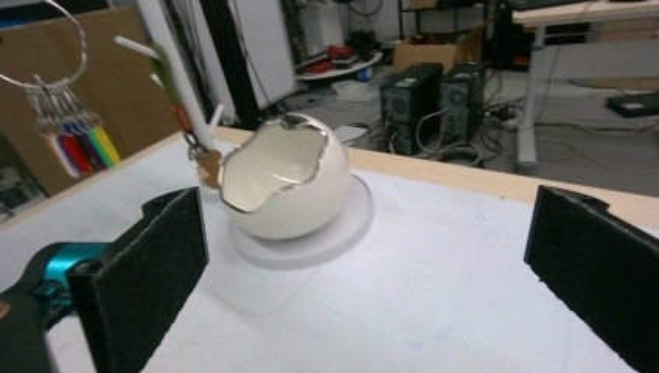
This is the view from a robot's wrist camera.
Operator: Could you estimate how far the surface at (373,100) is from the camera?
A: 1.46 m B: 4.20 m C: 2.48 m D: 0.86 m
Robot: C: 2.48 m
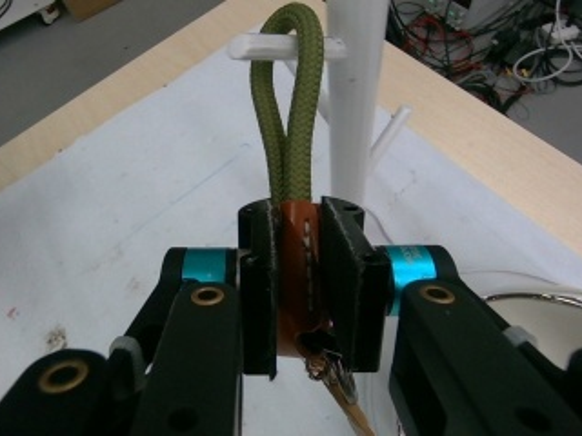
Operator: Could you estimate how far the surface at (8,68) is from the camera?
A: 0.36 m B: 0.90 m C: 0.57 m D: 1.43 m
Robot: D: 1.43 m
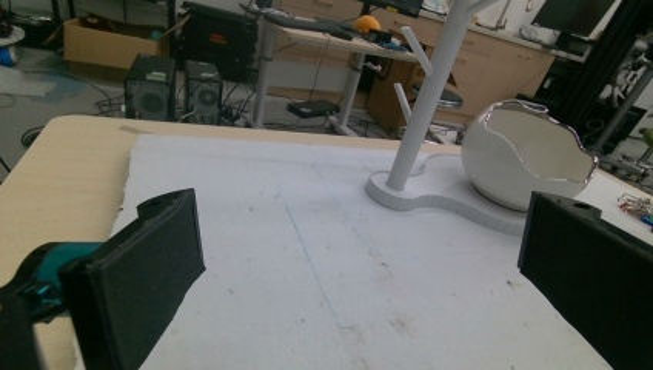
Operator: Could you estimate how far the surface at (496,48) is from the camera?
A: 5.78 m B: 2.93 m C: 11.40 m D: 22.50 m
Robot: B: 2.93 m
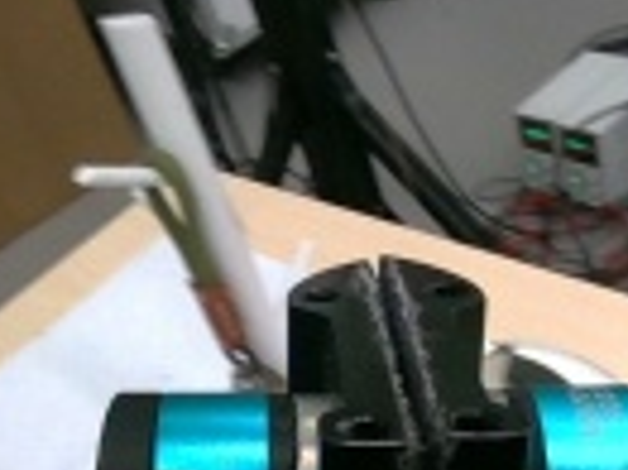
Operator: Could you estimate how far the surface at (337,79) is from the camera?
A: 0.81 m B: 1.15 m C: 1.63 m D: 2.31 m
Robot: C: 1.63 m
